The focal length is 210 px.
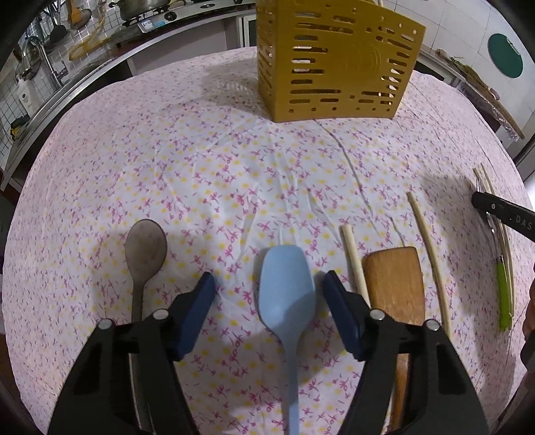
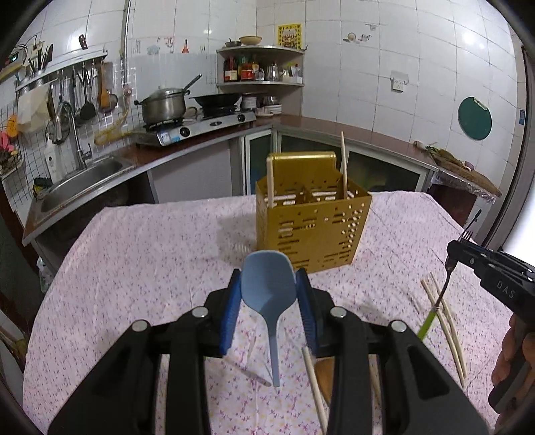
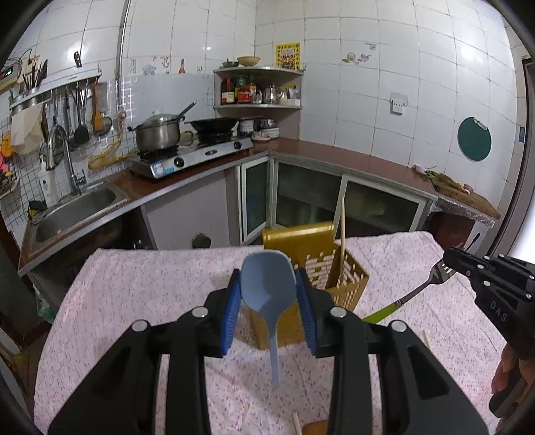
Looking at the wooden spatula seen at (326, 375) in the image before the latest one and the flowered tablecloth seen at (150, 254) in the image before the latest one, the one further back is the flowered tablecloth.
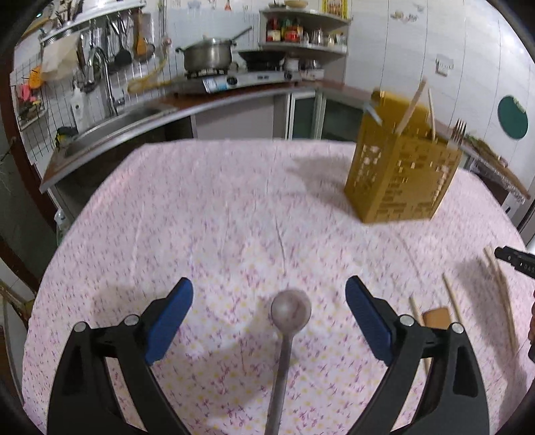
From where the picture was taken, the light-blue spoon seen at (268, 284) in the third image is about 11.8 centimeters away.
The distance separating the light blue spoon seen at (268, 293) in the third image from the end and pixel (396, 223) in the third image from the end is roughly 42.5 centimeters.
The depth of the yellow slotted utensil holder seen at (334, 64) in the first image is 12.9 centimeters.
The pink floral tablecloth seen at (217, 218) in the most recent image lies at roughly 25.0 centimeters from the camera.
